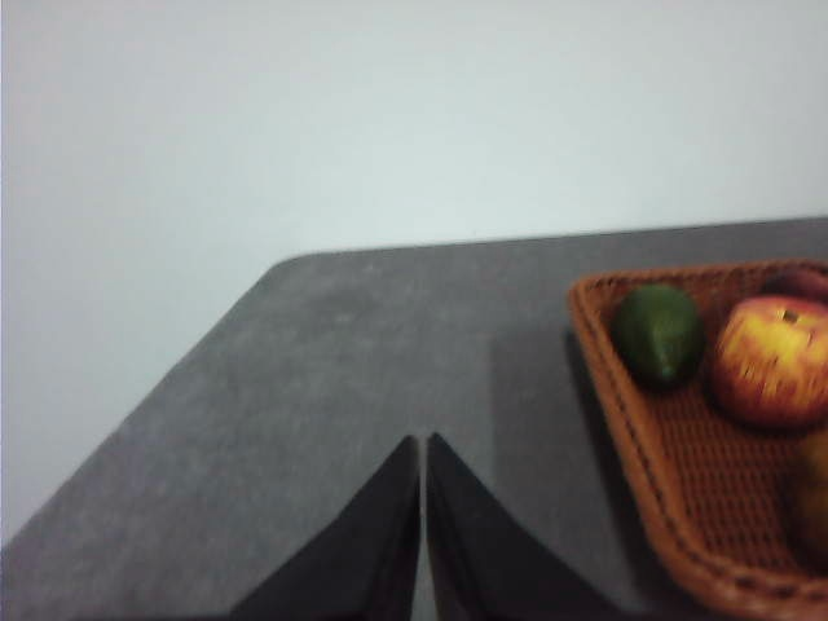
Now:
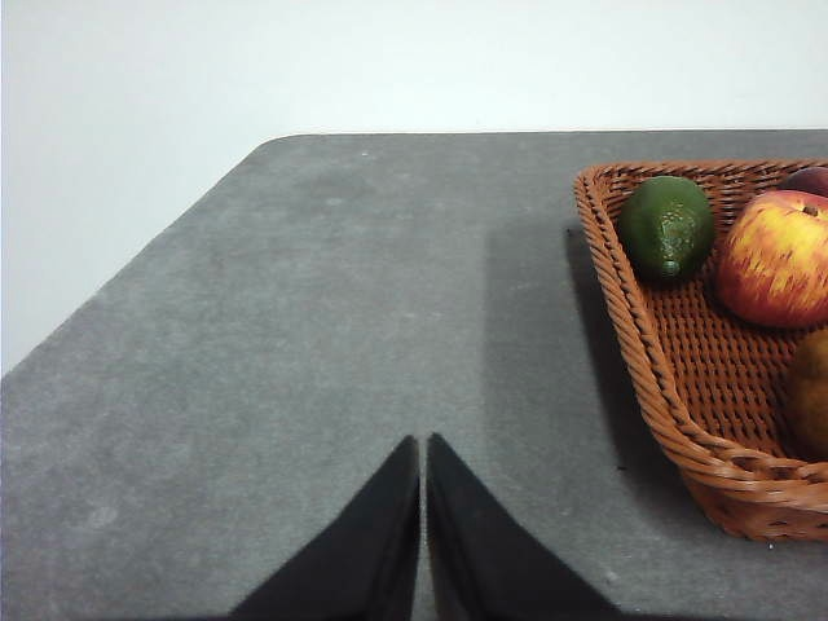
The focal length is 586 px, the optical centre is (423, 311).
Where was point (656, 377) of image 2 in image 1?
[656, 495]
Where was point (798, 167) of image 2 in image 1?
[779, 268]
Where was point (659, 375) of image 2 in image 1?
[659, 493]
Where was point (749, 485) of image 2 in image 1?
[754, 608]
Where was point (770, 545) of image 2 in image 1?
out of view
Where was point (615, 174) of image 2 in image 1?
[605, 283]
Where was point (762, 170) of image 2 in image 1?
[745, 272]
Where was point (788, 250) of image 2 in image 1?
[774, 356]
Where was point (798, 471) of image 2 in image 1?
[801, 590]
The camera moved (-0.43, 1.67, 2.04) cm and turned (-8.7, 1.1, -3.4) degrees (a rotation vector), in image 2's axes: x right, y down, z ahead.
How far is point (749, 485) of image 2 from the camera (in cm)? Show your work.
Same point in image 1: (754, 608)
Lens distortion: small
Corrected for the turn = (754, 608) rotated by (8.7, -1.1, 3.4) degrees = (705, 518)
Shift in x = 705 - 749 = -44 px
Pixels from centre = 705 - 423 = 282 px
Depth = (focal length * move right - pixels from centre * move ahead) / shift = (586 * (-0.43) - 282 * 2.04) / (-44) = (-251.98 - 575.28) / (-44) = -827.26 / (-44) = 18.8 cm
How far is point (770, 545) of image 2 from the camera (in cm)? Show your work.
Same point in image 1: out of view, so can't triangulate
Estimated depth ~ 23.0 cm
